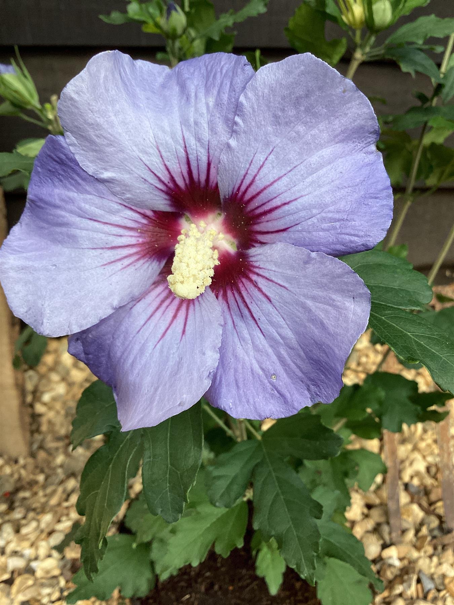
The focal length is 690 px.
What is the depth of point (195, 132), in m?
0.192
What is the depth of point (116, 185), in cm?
19.6
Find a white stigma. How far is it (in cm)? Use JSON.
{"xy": [193, 261], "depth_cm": 20.6}
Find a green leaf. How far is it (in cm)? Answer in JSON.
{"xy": [105, 492], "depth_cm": 23.4}
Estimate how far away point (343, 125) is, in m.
0.181
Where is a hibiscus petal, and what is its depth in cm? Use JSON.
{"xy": [305, 163], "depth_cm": 18.6}
